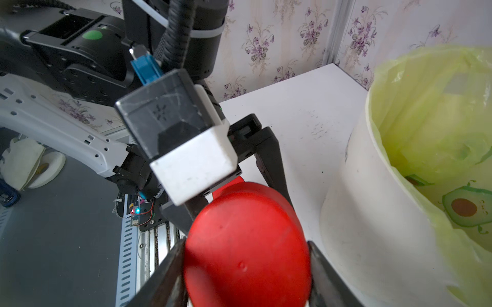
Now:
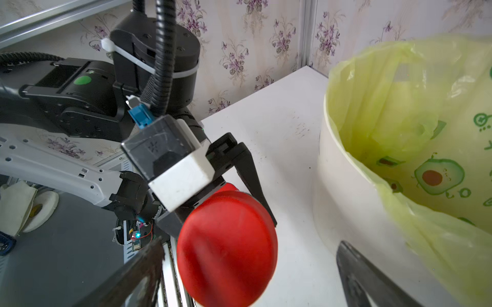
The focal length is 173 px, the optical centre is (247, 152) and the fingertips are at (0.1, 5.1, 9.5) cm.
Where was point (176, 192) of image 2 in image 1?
[186, 179]
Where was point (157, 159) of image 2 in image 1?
[164, 131]
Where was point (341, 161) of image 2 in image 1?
[379, 175]
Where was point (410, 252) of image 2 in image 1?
[452, 298]
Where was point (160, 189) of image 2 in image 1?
[166, 174]
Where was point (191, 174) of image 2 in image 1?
[209, 157]
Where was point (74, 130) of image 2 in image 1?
[80, 92]
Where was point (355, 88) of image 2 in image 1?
[398, 93]
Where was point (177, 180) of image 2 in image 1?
[189, 163]
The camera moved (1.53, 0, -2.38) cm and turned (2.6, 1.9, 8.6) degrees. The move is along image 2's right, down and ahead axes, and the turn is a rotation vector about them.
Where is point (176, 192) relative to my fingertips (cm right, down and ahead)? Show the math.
Same point in image 1: (186, 179)
Lens distortion: small
Without the rotation = (186, 179) rotated by (-2.6, -1.9, -8.6) degrees = (184, 197)
Shift in x = 184 - 176 = 8 px, too small to triangulate
Depth by eye ≈ 10.3 cm
Right of the camera ≈ -4.3 cm
Down from the camera ≈ 2.2 cm
From the fingertips = (right, down, depth) - fingertips = (-4.3, 2.2, 10.3) - (0.1, 5.1, 9.5) = (-4.4, -2.9, 0.8) cm
Would the fingertips close on that exact spot? no
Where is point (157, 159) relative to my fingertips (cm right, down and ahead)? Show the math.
Same point in image 1: (164, 131)
Lens distortion: small
Without the rotation = (164, 131) rotated by (-2.6, -1.9, -8.6) degrees = (155, 152)
Shift in y = 152 - 159 = -7 px, too small to triangulate
Depth by eye ≈ 10.0 cm
Right of the camera = (x - centre x) * depth / focal length = (157 - 247) * 10.0 / 173 = -5.2 cm
Down from the camera = (y - centre y) * depth / focal length = (159 - 152) * 10.0 / 173 = 0.4 cm
From the fingertips = (right, down, depth) - fingertips = (-5.2, 0.4, 10.0) - (0.1, 5.1, 9.5) = (-5.3, -4.7, 0.5) cm
Would the fingertips close on that exact spot? no
